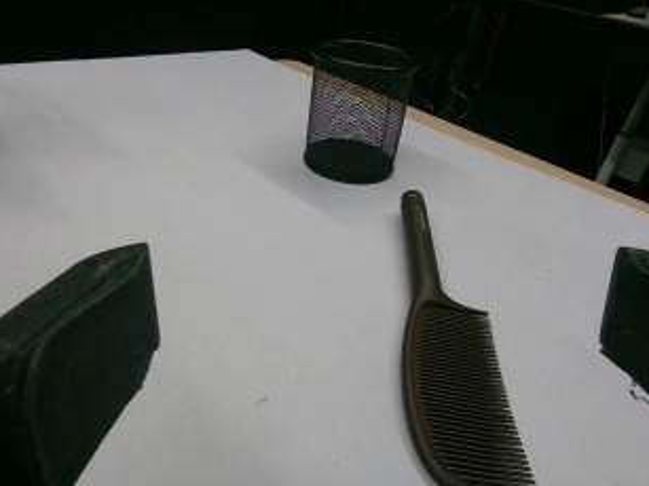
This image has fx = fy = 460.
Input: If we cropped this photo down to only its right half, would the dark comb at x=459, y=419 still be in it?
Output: yes
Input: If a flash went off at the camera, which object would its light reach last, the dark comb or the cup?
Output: the cup
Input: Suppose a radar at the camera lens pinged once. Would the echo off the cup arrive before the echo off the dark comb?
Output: no
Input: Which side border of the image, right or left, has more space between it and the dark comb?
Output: left
